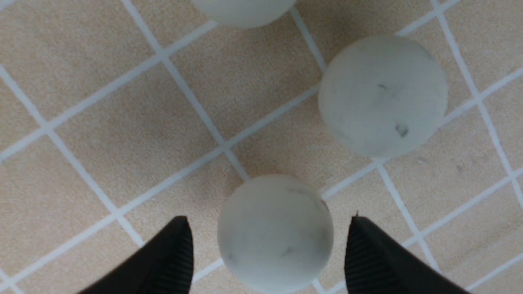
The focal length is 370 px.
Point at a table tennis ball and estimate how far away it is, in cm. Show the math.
Location: (384, 95)
Endpoints: (340, 142), (426, 50)
Size in pixels = √((426 − 340)² + (142 − 50)²) = 126 px
Real size ≈ 3.7 cm
Distance from the camera = focal length × real size ÷ size in pixels = 370 × 3.7 ÷ 126 = 10.9 cm
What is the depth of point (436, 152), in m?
0.15
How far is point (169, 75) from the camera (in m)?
0.13
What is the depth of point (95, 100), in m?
0.13
